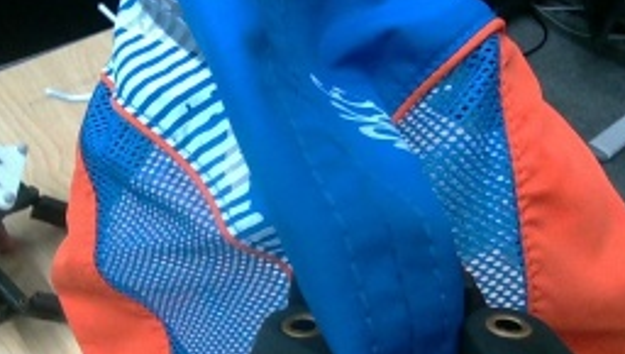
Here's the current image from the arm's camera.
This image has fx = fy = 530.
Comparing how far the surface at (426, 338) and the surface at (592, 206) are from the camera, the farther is the surface at (592, 206).
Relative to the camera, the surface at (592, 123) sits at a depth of 157.7cm.
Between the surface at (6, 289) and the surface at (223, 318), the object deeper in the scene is the surface at (6, 289).
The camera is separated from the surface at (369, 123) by 9.5cm.
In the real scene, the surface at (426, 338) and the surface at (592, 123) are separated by 172.2cm, point to point.
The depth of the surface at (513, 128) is 10.7cm.
